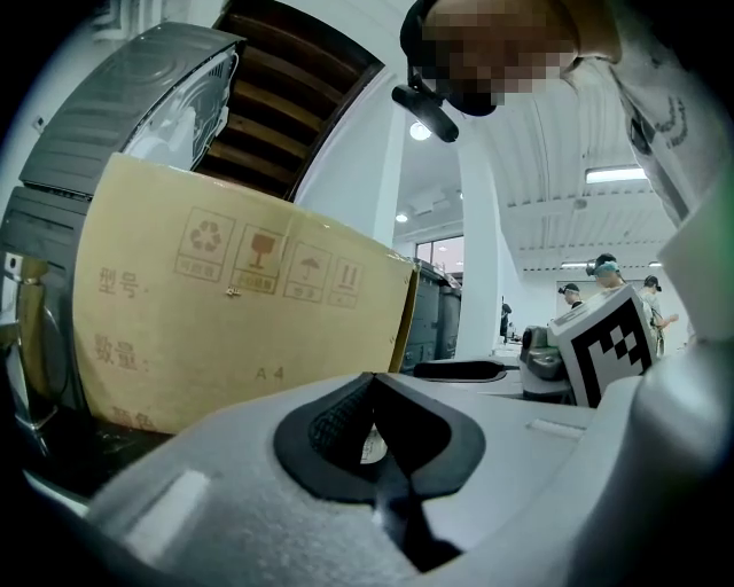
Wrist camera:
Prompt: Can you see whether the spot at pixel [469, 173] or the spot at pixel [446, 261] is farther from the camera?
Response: The spot at pixel [446, 261]

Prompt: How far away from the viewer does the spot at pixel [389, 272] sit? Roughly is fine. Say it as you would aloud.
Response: Thirty centimetres

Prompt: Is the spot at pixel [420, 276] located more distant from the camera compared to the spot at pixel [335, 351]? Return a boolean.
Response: True

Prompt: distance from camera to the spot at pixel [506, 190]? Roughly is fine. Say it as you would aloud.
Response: One hundred eighty-one centimetres

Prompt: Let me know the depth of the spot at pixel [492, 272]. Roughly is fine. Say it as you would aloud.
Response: Ninety-five centimetres

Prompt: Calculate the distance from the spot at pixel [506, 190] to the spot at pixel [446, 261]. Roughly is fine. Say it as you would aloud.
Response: Three hundred seventy-five centimetres

